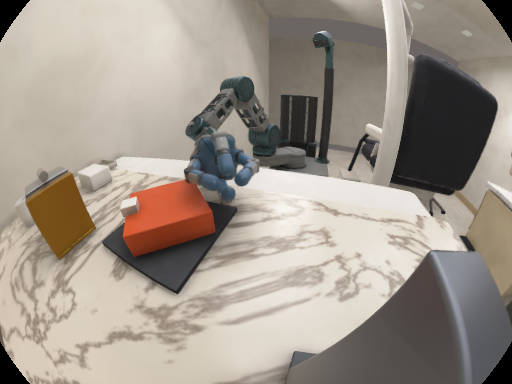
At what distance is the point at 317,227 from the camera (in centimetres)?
30.2

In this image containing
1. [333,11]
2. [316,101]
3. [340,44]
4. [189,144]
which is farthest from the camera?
[340,44]

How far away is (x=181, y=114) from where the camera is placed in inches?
48.97

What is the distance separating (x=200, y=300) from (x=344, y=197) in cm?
39.5

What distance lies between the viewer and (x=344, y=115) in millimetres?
4427

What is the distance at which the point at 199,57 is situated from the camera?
122.5 cm

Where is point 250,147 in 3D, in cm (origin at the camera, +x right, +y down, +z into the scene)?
(-9.1, -73.9, 290.5)

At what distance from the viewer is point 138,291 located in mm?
178

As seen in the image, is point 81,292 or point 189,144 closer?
point 81,292

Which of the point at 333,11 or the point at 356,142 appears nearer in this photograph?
the point at 333,11

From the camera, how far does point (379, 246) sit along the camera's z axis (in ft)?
0.81

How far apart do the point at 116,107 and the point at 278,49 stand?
5197mm

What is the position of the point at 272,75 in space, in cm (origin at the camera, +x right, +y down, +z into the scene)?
(49.0, -345.6, 451.6)

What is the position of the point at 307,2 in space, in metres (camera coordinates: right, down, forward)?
(0.903, -3.321, 1.760)

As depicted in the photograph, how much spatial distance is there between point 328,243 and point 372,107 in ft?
18.23

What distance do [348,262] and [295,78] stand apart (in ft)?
17.86

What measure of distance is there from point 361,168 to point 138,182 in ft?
12.41

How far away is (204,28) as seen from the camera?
1.13m

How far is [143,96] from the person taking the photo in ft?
2.81

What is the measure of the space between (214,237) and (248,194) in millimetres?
158

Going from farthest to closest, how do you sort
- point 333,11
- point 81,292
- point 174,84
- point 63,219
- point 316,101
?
1. point 333,11
2. point 174,84
3. point 316,101
4. point 63,219
5. point 81,292

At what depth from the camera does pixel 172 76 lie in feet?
3.37

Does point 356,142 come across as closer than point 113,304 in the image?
No
